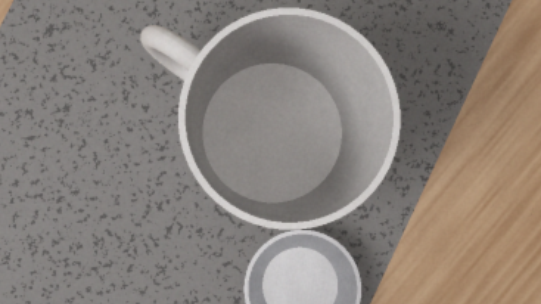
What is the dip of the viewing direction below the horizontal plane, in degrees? Approx. 86 degrees
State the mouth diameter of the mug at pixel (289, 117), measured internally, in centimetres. Approx. 8.1 cm
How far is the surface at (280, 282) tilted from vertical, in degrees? Approx. 90 degrees
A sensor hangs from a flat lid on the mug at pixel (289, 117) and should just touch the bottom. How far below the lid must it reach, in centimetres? Approx. 11.1 cm
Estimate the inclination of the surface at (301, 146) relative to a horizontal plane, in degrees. Approx. 0 degrees
